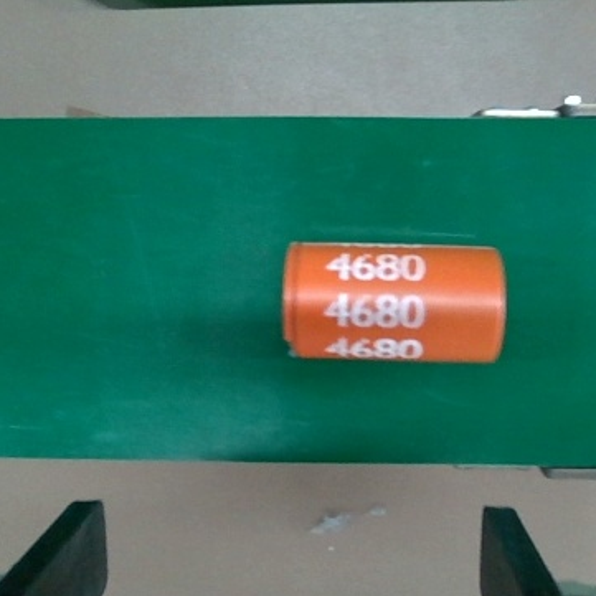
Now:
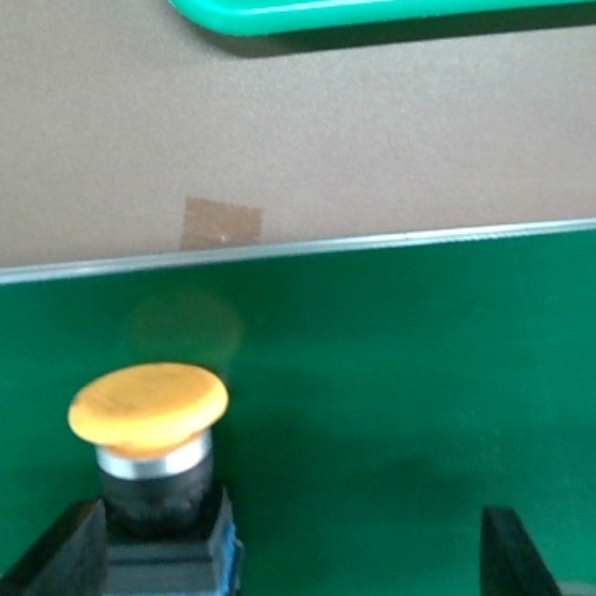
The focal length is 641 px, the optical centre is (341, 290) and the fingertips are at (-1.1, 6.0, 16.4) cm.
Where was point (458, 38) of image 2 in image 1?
[267, 5]
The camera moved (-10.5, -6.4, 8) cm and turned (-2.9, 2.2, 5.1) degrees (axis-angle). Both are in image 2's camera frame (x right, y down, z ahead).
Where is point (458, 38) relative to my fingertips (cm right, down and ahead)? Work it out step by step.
Match in image 1: (267, 5)
Lens distortion: small
With the camera's turn undone = (267, 5) rotated by (2.9, -2.2, -5.1) degrees = (213, -27)
Disparity in x = 213 − 458 = -245 px
Pixels from centre = 213 − 341 = -128 px
Depth = (focal length × move right − pixels from centre × move ahead) ÷ disparity = (641 × (-10.5) − (-128) × 8) ÷ (-245) = (-6730.5 − (-1024)) ÷ (-245) = -5706.5 ÷ (-245) = 23.3 cm
Right of the camera = (x − centre x) × depth ÷ focal length = (458 − 341) × 23.3 ÷ 641 = 4.3 cm
Down from the camera = (y − centre y) × depth ÷ focal length = (38 − 290) × 23.3 ÷ 641 = -9.2 cm
From the fingertips = (right, down, depth) − fingertips = (4.3, -9.2, 23.3) − (-1.1, 6.0, 16.4) = (5.4, -15.2, 6.9) cm
Between the fingers? no
